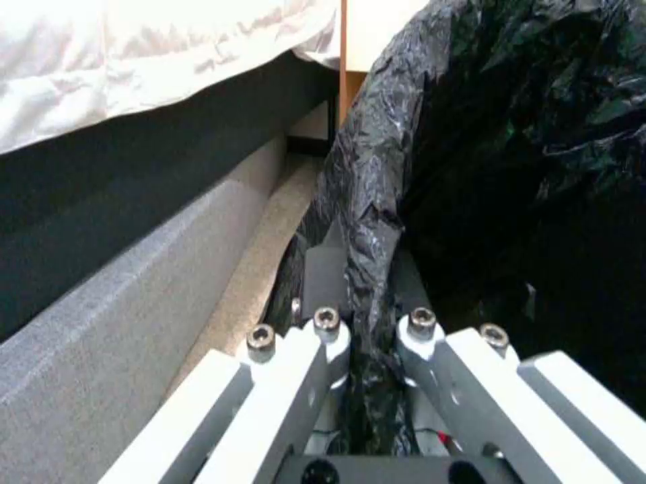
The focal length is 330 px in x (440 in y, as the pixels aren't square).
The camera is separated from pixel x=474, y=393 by 3 in.
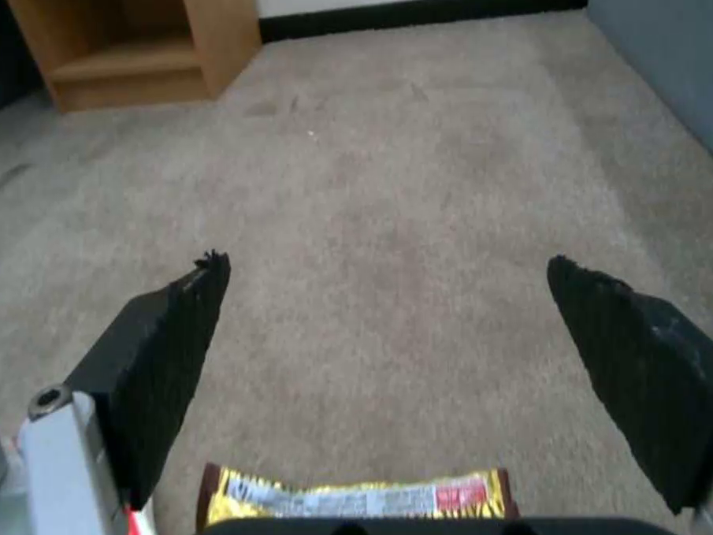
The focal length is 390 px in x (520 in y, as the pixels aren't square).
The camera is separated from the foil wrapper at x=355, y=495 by 10 in.
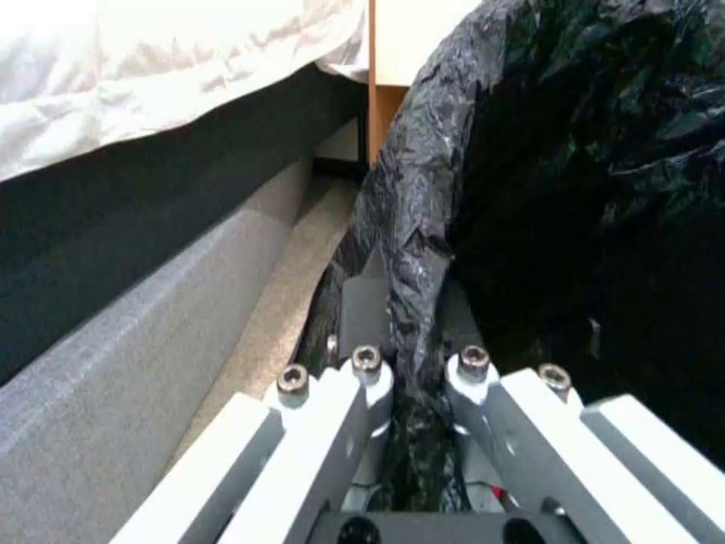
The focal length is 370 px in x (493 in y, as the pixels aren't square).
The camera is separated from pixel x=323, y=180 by 47 in.
